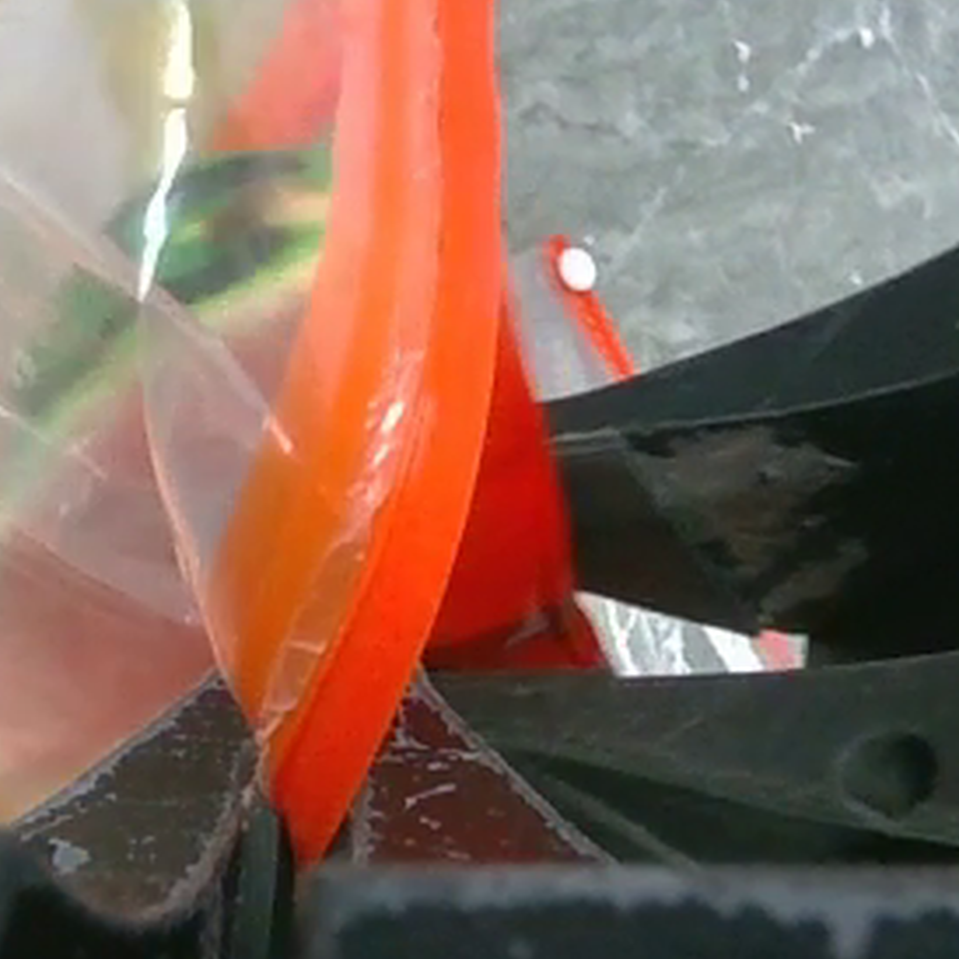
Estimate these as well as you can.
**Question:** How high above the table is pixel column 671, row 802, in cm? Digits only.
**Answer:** 27.4

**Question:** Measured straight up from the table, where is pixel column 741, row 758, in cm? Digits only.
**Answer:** 28.3

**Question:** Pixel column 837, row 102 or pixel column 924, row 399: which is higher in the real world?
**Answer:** pixel column 924, row 399

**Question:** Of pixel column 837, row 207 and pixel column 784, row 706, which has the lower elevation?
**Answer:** pixel column 837, row 207

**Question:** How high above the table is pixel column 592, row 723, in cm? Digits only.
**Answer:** 26.8

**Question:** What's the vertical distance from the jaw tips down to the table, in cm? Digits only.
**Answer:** 26.2

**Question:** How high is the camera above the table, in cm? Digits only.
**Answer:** 39.5

